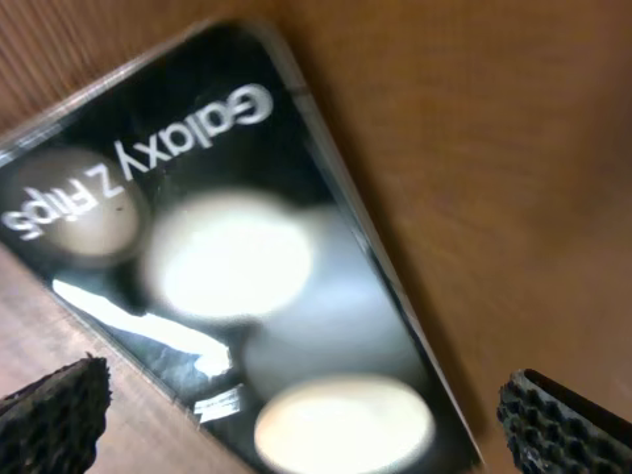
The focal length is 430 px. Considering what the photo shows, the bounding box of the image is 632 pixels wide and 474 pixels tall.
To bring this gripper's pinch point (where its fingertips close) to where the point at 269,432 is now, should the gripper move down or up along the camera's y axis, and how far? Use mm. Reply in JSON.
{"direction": "down", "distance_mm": 29}

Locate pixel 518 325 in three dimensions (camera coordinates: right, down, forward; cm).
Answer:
(6.2, 2.7, 13.1)

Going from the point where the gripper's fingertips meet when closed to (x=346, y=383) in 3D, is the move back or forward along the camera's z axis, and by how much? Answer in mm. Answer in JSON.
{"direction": "forward", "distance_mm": 32}

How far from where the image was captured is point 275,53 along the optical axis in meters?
0.079

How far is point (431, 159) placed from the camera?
0.323 feet

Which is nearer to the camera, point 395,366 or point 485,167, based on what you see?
point 485,167

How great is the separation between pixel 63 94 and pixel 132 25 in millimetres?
20

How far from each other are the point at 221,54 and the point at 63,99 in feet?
0.116

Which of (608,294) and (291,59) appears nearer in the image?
(291,59)

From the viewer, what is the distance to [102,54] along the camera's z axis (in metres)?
0.081

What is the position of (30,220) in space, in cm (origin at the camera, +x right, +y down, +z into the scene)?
(-6.1, -0.4, 9.1)

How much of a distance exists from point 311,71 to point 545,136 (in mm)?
56

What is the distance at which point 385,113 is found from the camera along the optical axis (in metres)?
0.092

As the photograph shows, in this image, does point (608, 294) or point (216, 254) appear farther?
point (608, 294)

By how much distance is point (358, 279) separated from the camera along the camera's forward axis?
10.8cm

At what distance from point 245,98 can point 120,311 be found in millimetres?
63

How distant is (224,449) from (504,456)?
111mm

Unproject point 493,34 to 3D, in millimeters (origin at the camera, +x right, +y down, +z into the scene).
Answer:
(35, -40, 85)

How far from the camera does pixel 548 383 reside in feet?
0.279

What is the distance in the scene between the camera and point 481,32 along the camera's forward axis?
8.5cm

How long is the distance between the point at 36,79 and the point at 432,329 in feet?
0.382

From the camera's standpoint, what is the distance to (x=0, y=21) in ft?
0.252

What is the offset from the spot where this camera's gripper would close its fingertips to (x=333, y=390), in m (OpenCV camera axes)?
(0.007, 0.012, 0.033)

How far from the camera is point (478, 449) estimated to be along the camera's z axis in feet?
0.545

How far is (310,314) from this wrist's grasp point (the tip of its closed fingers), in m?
0.022
